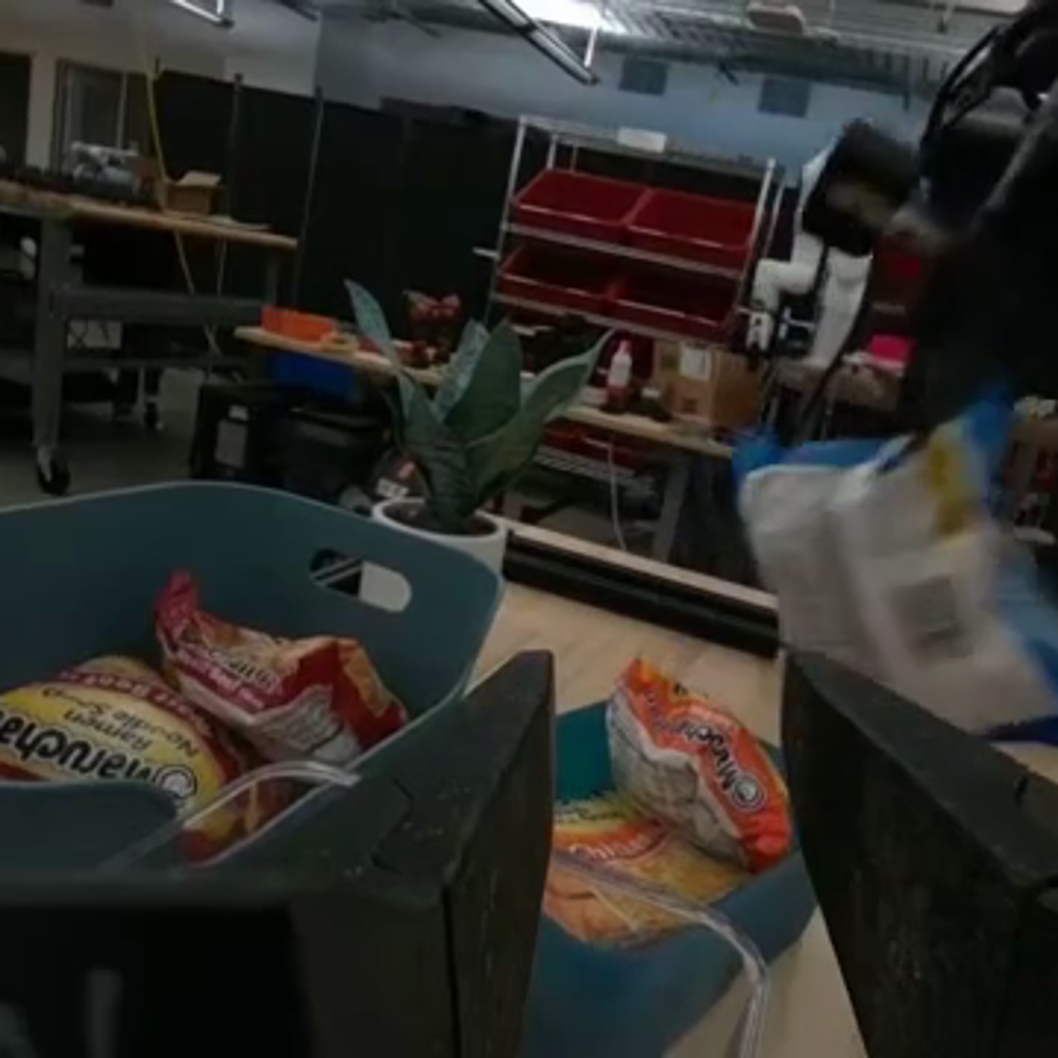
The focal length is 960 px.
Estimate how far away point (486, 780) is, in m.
0.072
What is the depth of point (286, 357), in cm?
281.5
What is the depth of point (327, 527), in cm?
49.3
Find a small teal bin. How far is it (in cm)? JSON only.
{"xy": [621, 1000], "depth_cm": 29.8}
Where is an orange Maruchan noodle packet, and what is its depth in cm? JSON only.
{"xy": [697, 777], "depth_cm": 39.0}
